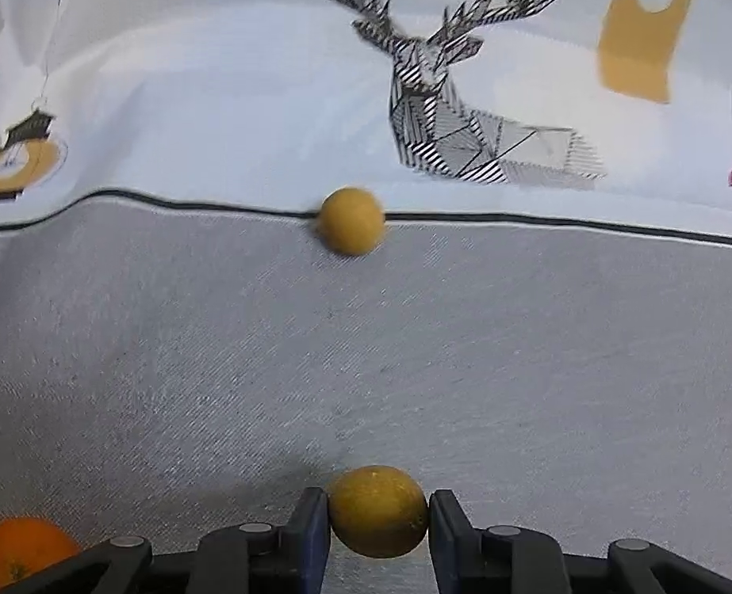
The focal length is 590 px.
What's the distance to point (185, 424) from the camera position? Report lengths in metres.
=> ~0.199 metres
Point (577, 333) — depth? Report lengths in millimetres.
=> ~252 millimetres
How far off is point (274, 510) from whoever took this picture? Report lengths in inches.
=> ~7.4 inches
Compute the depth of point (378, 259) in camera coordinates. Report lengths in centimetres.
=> ~25.6 centimetres
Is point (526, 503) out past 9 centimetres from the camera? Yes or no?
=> Yes
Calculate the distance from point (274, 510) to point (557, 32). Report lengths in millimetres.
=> ~334 millimetres
